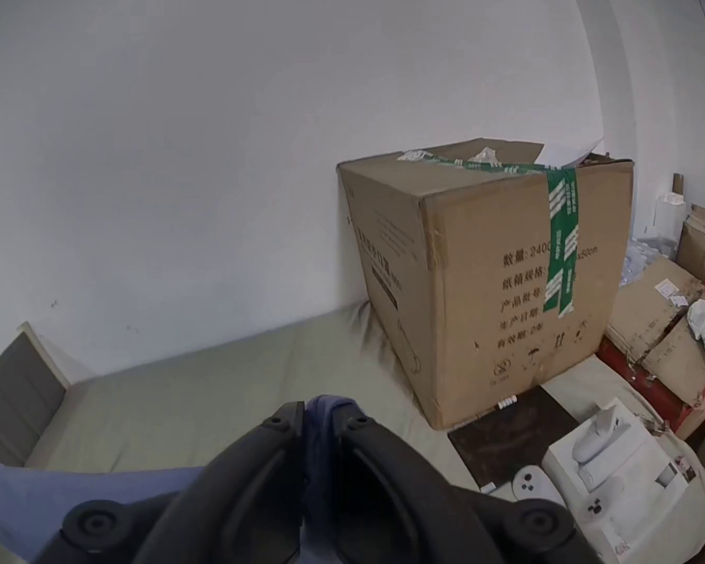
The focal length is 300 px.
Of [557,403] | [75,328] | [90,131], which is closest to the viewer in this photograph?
[557,403]

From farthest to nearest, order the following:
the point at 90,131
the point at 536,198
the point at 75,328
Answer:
the point at 75,328
the point at 90,131
the point at 536,198

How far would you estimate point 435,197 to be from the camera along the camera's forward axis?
0.37m

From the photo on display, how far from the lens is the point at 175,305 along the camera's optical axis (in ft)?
3.11

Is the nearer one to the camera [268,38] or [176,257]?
[268,38]

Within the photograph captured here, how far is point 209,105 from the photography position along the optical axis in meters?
0.71

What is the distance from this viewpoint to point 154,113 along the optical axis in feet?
2.20

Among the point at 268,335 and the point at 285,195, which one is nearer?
the point at 285,195

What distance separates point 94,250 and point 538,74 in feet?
6.08

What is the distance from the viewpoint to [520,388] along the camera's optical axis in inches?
23.19

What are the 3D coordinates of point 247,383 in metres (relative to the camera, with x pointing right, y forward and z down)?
(-0.311, 0.824, 0.308)

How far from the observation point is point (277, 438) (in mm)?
81

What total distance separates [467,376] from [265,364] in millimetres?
624

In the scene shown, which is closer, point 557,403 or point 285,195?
point 557,403

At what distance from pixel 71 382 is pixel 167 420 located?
84.6cm

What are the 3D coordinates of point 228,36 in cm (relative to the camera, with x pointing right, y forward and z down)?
(-34.0, 62.8, -73.7)

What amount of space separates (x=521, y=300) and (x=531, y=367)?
207 mm

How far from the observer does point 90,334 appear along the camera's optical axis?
0.89 metres

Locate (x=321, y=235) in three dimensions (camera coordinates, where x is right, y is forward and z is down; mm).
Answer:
(-102, 977, -155)

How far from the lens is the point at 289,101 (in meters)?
0.77

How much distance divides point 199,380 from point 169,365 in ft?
0.69

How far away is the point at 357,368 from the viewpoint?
2.648 ft

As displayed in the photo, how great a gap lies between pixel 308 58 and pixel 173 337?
3.595 ft
